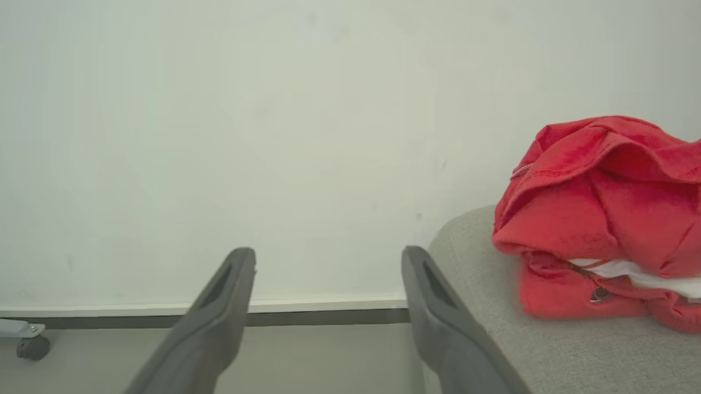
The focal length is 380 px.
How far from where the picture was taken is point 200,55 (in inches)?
23.90

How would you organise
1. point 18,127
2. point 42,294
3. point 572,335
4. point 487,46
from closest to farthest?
point 572,335 < point 487,46 < point 18,127 < point 42,294

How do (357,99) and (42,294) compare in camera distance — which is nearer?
(357,99)

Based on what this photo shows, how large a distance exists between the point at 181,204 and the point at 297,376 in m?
0.400

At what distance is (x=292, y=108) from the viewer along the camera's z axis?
2.058 feet

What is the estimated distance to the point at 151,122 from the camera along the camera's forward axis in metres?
0.653

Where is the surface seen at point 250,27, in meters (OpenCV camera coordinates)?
(-0.151, -0.253, 0.589)

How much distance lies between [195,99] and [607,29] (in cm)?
62.8

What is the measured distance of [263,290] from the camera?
30.17 inches

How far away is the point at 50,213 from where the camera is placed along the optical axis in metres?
0.735

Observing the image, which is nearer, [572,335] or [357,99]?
[572,335]

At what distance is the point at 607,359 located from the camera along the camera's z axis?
249 mm

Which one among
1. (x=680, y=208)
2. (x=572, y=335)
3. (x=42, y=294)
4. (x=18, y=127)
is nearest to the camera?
(x=680, y=208)

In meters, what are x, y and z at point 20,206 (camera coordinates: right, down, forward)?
(-0.685, 0.015, 0.735)

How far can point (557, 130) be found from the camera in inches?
13.14

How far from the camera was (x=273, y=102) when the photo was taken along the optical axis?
0.626 m

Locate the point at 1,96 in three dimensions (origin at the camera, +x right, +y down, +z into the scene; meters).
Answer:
(-0.626, -0.183, 0.654)

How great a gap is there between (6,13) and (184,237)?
0.462m

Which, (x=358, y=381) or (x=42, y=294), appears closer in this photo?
(x=358, y=381)

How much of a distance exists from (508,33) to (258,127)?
1.332ft

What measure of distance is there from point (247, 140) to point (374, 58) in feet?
0.815

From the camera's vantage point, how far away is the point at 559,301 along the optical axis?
282 millimetres

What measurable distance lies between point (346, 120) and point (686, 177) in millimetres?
461
